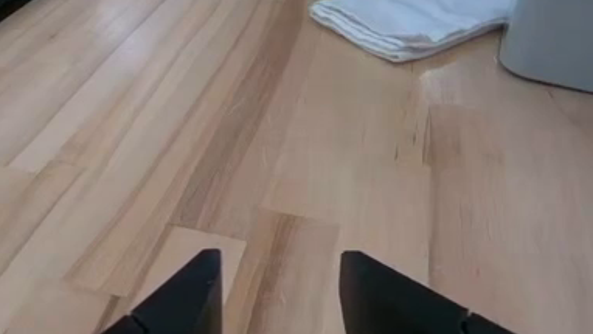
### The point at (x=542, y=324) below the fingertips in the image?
yes

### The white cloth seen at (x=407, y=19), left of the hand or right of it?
right

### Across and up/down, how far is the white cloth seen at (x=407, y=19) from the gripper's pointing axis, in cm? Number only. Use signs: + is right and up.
14.0, 4.5

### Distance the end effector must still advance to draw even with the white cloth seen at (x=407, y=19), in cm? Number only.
37.2

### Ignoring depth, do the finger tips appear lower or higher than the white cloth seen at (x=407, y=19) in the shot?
lower

